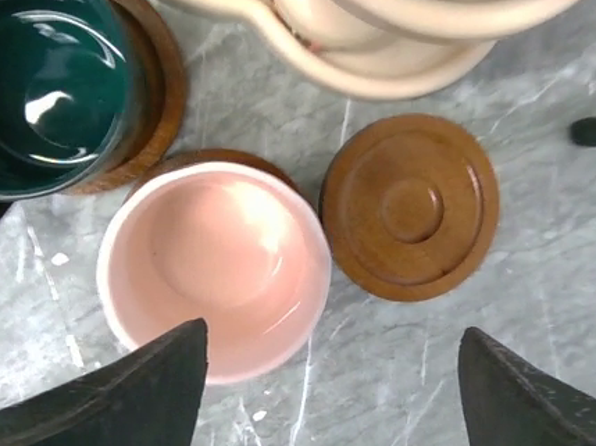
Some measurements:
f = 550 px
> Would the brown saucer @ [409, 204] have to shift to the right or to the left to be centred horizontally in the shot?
left
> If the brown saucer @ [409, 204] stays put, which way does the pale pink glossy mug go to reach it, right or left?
right
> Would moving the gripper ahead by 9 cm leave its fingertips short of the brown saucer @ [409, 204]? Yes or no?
yes
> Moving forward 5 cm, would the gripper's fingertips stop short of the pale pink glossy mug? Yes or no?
yes
